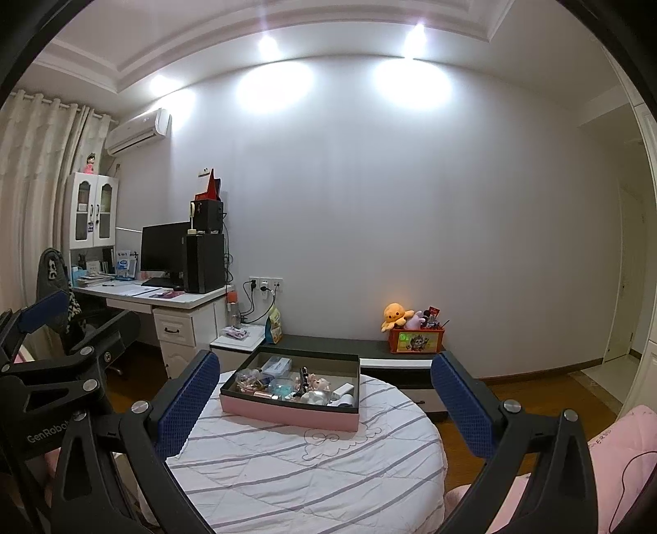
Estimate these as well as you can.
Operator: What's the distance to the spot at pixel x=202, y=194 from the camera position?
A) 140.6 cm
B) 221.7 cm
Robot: A
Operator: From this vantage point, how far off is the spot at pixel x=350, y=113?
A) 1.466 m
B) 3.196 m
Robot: A
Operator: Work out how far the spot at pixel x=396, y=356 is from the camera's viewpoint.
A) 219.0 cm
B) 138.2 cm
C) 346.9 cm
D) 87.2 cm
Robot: B
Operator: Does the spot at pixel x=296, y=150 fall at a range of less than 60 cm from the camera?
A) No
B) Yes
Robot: A
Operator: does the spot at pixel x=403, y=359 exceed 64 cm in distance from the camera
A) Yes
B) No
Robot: A
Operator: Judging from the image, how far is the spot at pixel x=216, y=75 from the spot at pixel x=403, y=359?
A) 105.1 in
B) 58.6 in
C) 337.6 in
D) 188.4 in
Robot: A
